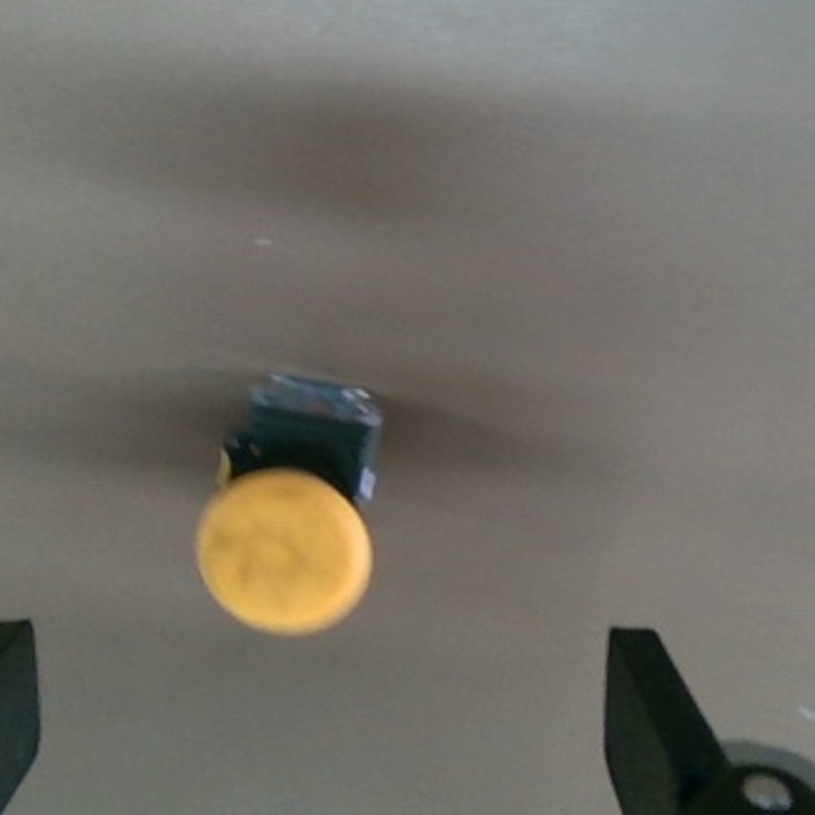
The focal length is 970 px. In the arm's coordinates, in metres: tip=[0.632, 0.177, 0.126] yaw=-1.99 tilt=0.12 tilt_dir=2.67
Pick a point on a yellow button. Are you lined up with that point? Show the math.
Yellow button: pixel (284, 547)
Spot straight below the gripper: (345, 509)
Offset right in the picture ≈ -0.013 m
Offset up in the picture ≈ -0.007 m
Picture right, in the arm's axes = (cos(yaw), sin(yaw)) = (cos(-1.99), sin(-1.99)) = (-0.407, -0.913)
Picture up, in the arm's axes = (-sin(yaw), cos(yaw)) = (0.913, -0.407)
Move = offset right × picture right + offset up × picture up = -0.013 × (-0.407, -0.913) + (-0.007) × (0.913, -0.407) = (-0.001, 0.015) m
Goal = tip + move = (0.632, 0.177) + (-0.001, 0.015) = (0.631, 0.192) m
Length of the move = √((-0.001)² + 0.015²) = 0.015 m
Lined up (within 0.02 m)? 0.015 < 0.02, so yes
